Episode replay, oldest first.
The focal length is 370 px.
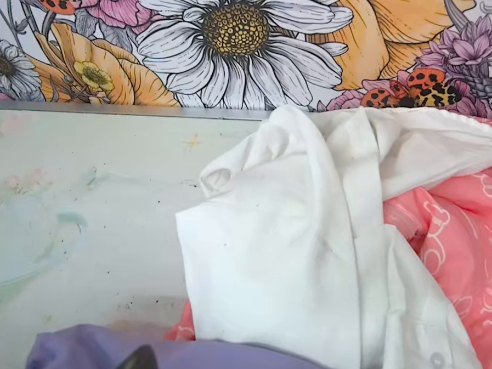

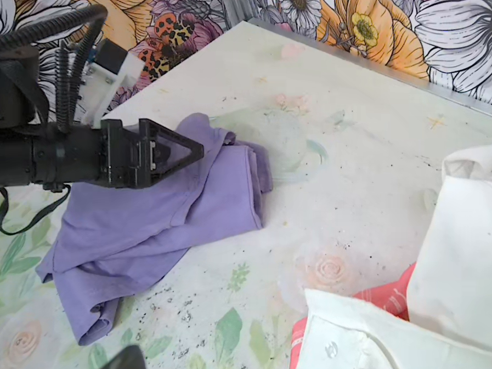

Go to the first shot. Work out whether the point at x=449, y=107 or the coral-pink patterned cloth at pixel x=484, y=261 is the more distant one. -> the point at x=449, y=107
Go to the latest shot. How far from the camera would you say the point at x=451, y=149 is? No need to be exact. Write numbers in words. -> forty-six centimetres
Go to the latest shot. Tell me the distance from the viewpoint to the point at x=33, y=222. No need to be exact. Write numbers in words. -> sixty-four centimetres
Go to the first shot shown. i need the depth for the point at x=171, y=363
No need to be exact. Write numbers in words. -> thirty-one centimetres
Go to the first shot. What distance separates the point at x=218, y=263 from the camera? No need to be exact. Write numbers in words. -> thirty-one centimetres
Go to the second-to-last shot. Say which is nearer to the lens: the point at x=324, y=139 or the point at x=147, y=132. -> the point at x=324, y=139
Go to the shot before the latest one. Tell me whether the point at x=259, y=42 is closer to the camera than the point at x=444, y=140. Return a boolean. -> false
